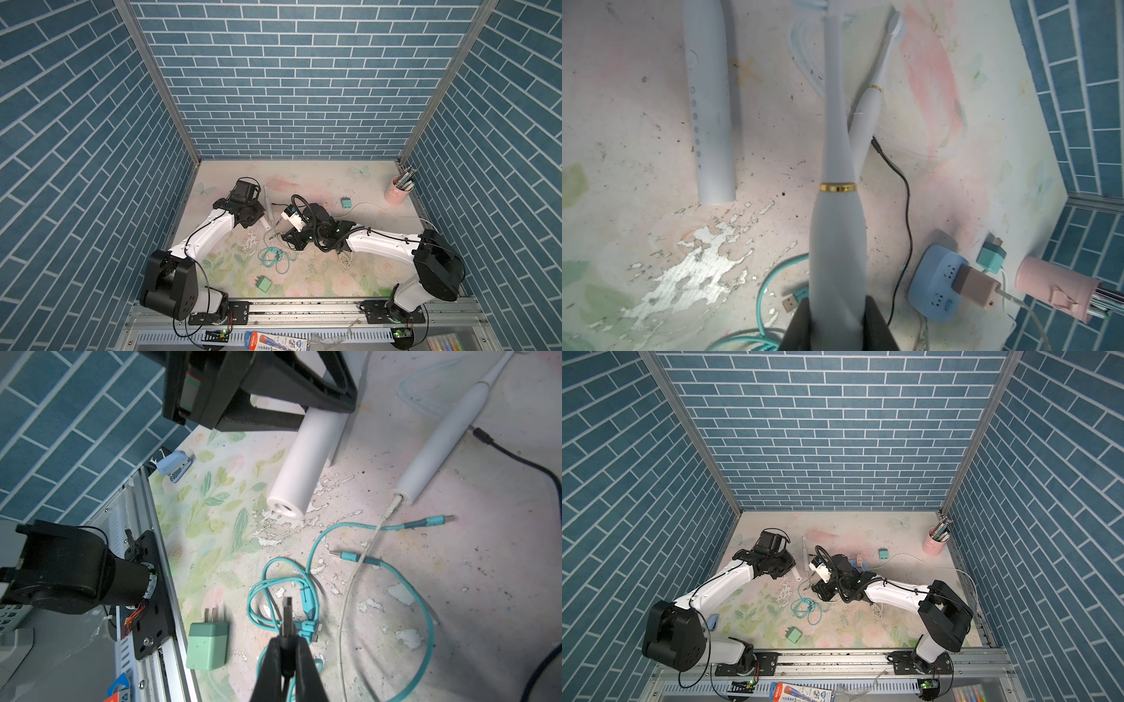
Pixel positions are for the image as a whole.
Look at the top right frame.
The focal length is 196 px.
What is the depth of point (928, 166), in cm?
27.2
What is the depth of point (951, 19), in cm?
24.7
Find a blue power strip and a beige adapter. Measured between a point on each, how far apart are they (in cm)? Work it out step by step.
Blue power strip: pixel (935, 288), depth ≈ 27.5 cm
Beige adapter: pixel (975, 285), depth ≈ 27.1 cm
Gap across the image ≈ 5.4 cm
Depth gap = 27.5 - 27.1 = 0.4 cm
Straight-line distance = √(gap across the image² + depth gap²) = √(5.4² + 0.4²) = 5.4 cm
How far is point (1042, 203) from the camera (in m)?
0.492
